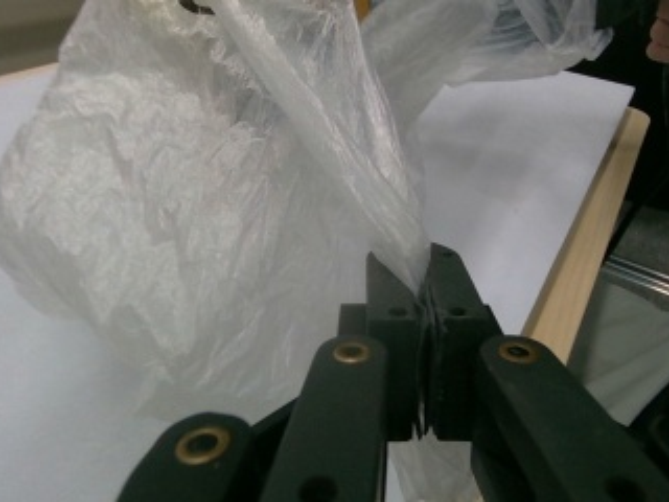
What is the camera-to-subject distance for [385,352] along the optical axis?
71 millimetres

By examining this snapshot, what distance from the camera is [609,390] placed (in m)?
0.32

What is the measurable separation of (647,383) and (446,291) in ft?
1.05

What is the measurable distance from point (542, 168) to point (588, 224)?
0.201 feet

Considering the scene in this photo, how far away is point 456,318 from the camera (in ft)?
0.25

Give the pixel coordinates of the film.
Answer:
(182, 189)

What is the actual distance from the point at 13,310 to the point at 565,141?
417 millimetres

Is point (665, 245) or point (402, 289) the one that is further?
point (665, 245)

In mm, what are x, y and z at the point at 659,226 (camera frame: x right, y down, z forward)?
(1137, -85, 1499)

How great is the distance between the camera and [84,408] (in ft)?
0.65

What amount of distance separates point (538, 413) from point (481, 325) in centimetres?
2.3

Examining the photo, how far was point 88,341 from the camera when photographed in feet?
0.73

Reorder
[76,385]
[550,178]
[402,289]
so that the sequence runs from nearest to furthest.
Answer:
1. [402,289]
2. [76,385]
3. [550,178]

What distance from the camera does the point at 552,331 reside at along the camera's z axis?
0.813 feet

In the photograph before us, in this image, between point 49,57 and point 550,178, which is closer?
point 550,178

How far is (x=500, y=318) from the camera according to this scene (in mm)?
235

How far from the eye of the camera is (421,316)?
0.09 metres

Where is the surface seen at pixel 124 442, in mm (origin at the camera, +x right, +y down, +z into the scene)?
(-83, 76, 186)
